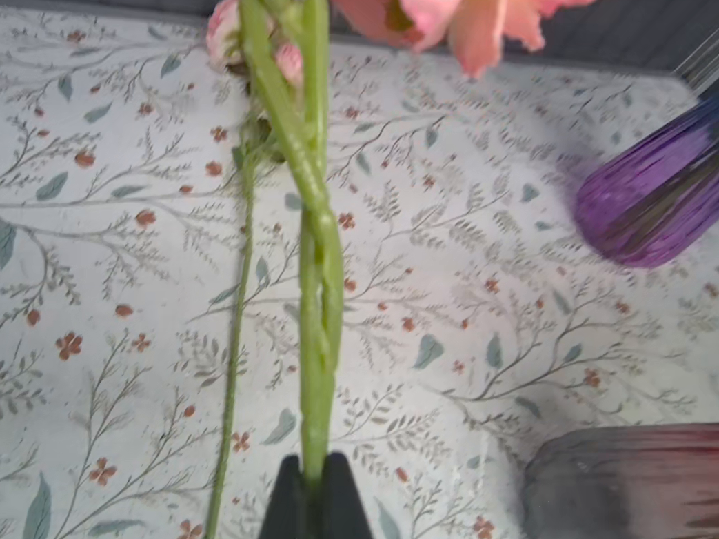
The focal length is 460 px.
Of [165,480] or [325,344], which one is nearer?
[325,344]

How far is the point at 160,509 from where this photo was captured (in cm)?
28.1

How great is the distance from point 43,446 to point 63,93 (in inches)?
11.08

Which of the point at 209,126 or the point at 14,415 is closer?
the point at 14,415

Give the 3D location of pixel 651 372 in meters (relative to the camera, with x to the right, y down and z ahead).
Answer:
(0.256, 0.082, 0.456)

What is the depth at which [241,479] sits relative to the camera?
30.3cm

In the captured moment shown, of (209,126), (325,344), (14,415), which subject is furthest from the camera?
(209,126)

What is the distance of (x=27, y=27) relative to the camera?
39.9 centimetres

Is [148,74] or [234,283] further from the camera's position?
[148,74]

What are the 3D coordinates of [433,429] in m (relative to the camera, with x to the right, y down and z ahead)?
(0.052, 0.107, 0.362)

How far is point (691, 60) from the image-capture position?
77.1 cm

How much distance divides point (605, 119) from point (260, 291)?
1.701ft

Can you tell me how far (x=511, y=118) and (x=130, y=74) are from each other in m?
0.43

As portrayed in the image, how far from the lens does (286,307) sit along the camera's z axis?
0.36 m

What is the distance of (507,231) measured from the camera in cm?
47.8

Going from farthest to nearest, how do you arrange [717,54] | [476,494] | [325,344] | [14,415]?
[717,54]
[476,494]
[14,415]
[325,344]

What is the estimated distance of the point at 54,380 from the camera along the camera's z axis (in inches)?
11.34

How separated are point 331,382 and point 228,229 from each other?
31.1 cm

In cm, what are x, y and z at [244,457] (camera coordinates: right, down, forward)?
(-7.7, 11.2, 30.9)

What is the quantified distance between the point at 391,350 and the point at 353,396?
0.05 metres

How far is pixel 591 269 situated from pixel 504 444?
0.21m

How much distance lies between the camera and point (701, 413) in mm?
453

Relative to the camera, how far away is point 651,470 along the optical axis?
276 millimetres
